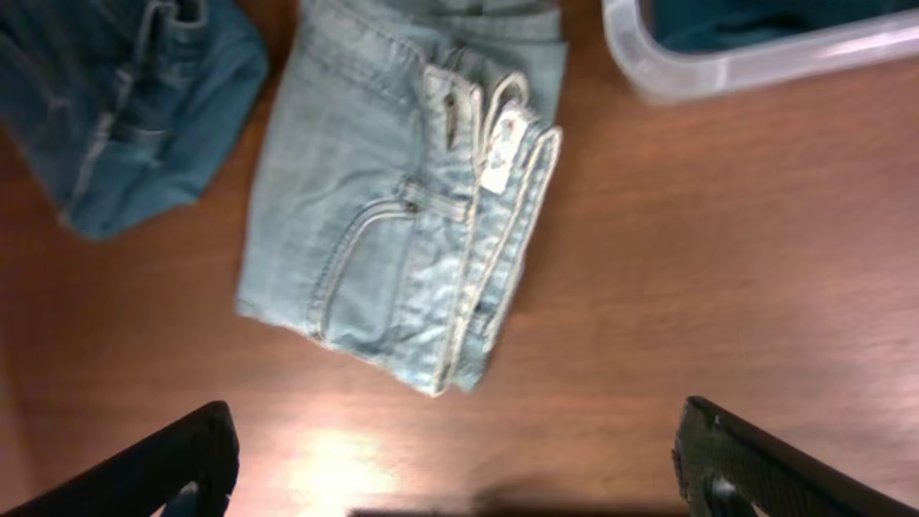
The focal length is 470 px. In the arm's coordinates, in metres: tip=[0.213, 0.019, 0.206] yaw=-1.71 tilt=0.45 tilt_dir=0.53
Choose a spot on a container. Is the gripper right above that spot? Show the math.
Container: pixel (671, 76)
Going straight down, the gripper lands at: (556, 279)
Error right in the image ≈ 0.047 m
Error up in the image ≈ 0.087 m
Image right, in the arm's axes = (cos(yaw), sin(yaw)) = (cos(-1.71), sin(-1.71)) = (-0.139, -0.990)
Image up, in the arm's axes = (-sin(yaw), cos(yaw)) = (0.990, -0.139)
Move = error right × image right + error up × image up = 0.047 × (-0.139, -0.990) + 0.087 × (0.990, -0.139) = (0.080, -0.059) m
New position = tip + move = (0.213, 0.019) + (0.080, -0.059) = (0.293, -0.040) m
Distance to move = √(0.080² + (-0.059)²) = 0.099 m
Lined up (within 0.02 m)? 0.099 ≥ 0.02, so no
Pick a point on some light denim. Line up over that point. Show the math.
Light denim: pixel (388, 243)
Going straight down, the gripper lands at: (556, 279)
Error right in the image ≈ -0.104 m
Error up in the image ≈ 0.022 m
Image right, in the arm's axes = (cos(yaw), sin(yaw)) = (cos(-1.71), sin(-1.71)) = (-0.139, -0.990)
Image up, in the arm's axes = (-sin(yaw), cos(yaw)) = (0.990, -0.139)
Move = error right × image right + error up × image up = -0.104 × (-0.139, -0.990) + 0.022 × (0.990, -0.139) = (0.036, 0.100) m
New position = tip + move = (0.213, 0.019) + (0.036, 0.100) = (0.249, 0.119) m
Distance to move = √(0.036² + 0.100²) = 0.106 m
Lined up before the move (within 0.02 m)? 0.106 ≥ 0.02, so no
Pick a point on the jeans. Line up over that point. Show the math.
Jeans: pixel (132, 73)
Going straight down, the gripper lands at: (556, 279)
Error right in the image ≈ -0.268 m
Error up in the image ≈ 0.130 m
Image right, in the arm's axes = (cos(yaw), sin(yaw)) = (cos(-1.71), sin(-1.71)) = (-0.139, -0.990)
Image up, in the arm's axes = (-sin(yaw), cos(yaw)) = (0.990, -0.139)
Move = error right × image right + error up × image up = -0.268 × (-0.139, -0.990) + 0.130 × (0.990, -0.139) = (0.166, 0.247) m
New position = tip + move = (0.213, 0.019) + (0.166, 0.247) = (0.379, 0.266) m
Distance to move = √(0.166² + 0.247²) = 0.298 m
Lined up before the move (within 0.02 m)? 0.298 ≥ 0.02, so no
